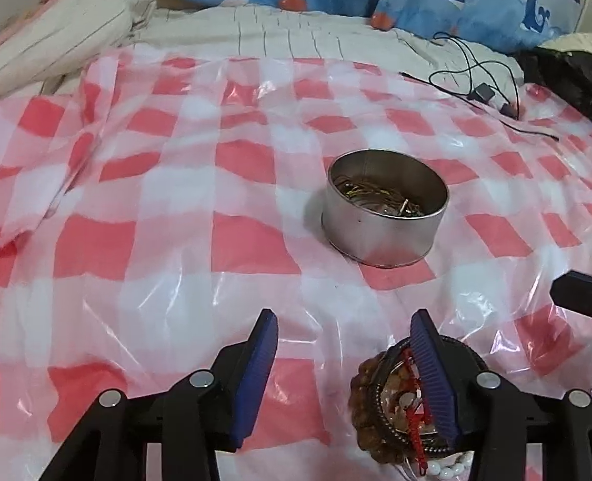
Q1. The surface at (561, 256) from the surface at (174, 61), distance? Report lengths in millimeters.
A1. 598 millimeters

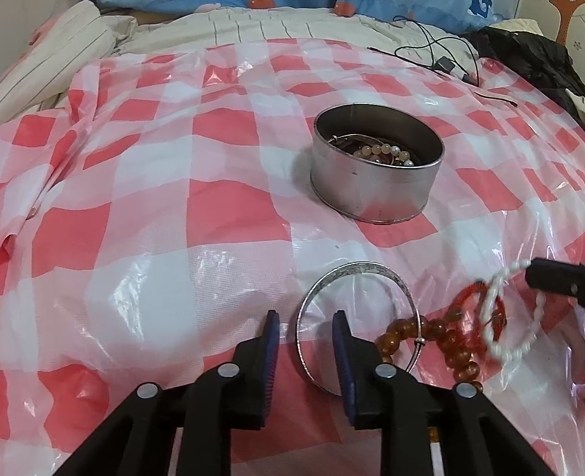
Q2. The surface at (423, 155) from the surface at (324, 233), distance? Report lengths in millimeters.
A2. 114 millimeters

